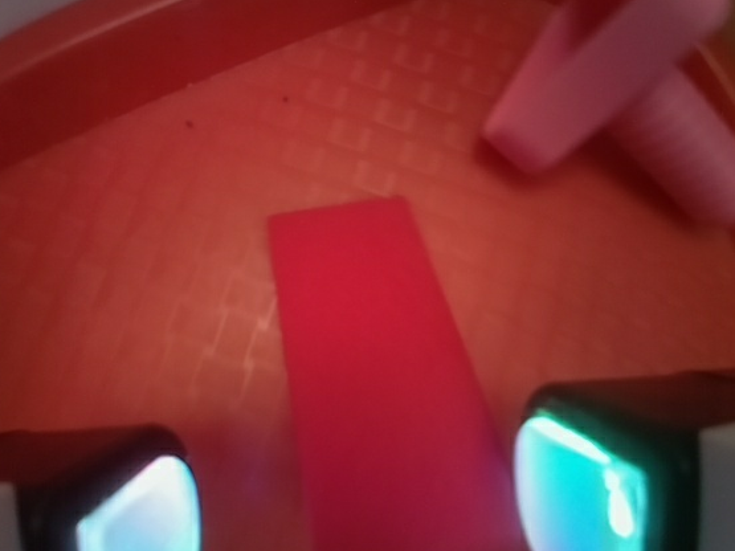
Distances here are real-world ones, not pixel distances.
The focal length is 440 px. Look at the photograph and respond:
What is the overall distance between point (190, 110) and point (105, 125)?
2.1cm

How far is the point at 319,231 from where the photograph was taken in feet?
0.346

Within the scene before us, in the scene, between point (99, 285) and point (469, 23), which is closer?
point (99, 285)

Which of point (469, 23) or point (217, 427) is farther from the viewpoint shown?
point (469, 23)

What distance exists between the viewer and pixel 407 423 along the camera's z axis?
0.097m

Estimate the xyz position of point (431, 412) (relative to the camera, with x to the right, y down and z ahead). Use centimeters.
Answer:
(1.5, 3.1, 9.9)

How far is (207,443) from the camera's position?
0.302ft

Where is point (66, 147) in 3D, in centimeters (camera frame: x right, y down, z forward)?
(-7.5, -3.2, 10.4)

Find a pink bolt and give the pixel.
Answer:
(623, 78)

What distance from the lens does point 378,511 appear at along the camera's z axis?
3.63 inches

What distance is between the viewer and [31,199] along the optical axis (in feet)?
0.329

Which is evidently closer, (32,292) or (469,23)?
(32,292)

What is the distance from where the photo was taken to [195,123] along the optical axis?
110mm

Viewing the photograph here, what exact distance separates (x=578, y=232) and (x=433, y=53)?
0.206 ft

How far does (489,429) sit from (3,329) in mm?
114

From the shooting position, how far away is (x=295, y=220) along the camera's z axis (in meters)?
0.105

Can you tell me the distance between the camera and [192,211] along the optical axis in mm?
104

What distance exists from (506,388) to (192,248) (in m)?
0.081
